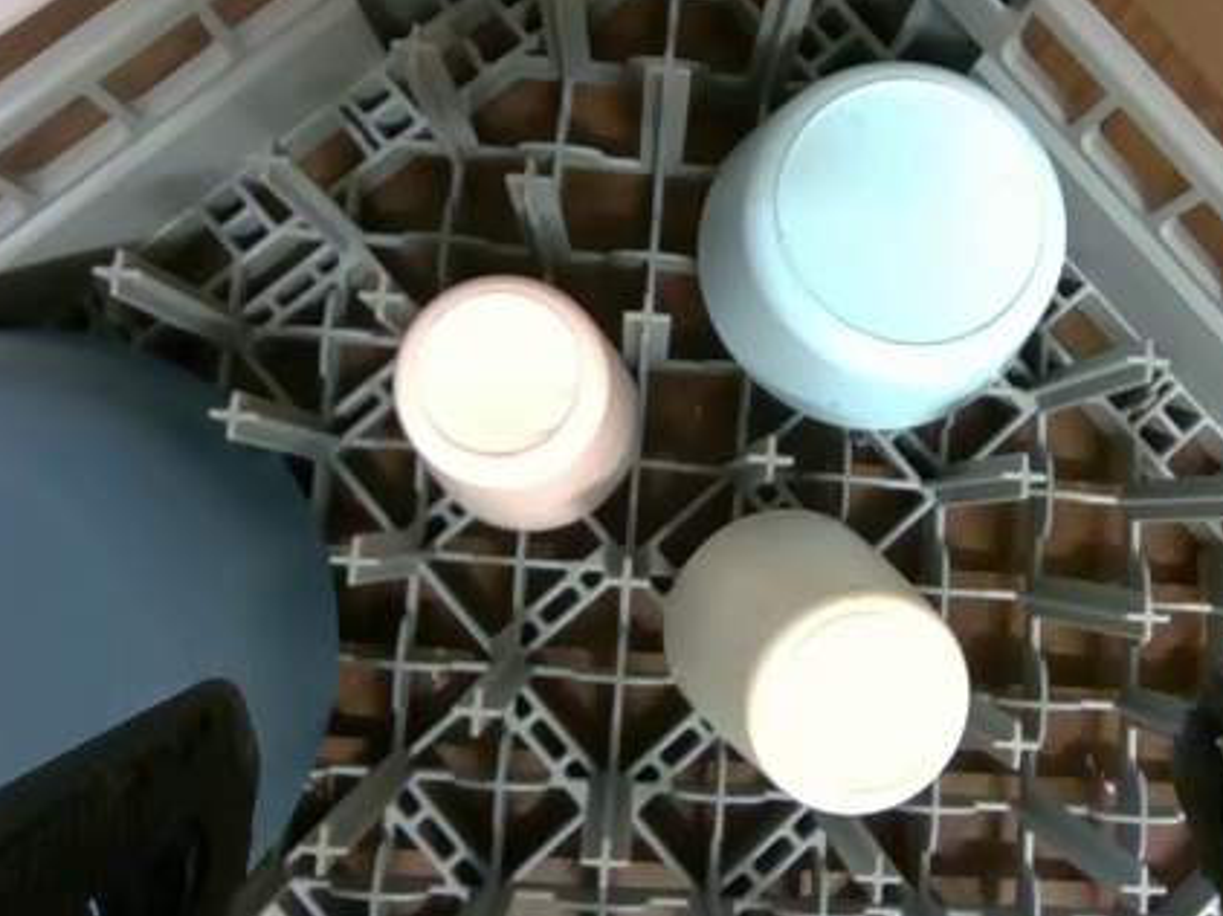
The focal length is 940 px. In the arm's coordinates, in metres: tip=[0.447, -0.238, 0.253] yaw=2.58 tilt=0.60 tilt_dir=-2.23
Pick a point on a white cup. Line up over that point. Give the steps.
White cup: at (810, 647)
Going straight down, the gripper lands at: (660, 628)
Offset right in the picture ≈ 0.034 m
Offset up in the picture ≈ 0.000 m
Picture right, in the arm's axes = (cos(yaw), sin(yaw)) = (cos(2.58), sin(2.58)) = (-0.846, 0.533)
Picture up, in the arm's axes = (-sin(yaw), cos(yaw)) = (-0.533, -0.846)
Move = offset right × picture right + offset up × picture up = 0.034 × (-0.846, 0.533) + 0.000 × (-0.533, -0.846) = (-0.029, 0.018) m
Goal = tip + move = (0.447, -0.238) + (-0.029, 0.018) = (0.418, -0.220) m
Length of the move = √((-0.029)² + 0.018²) = 0.034 m
Lined up before moving (within 0.02 m)? 0.034 ≥ 0.02, so no
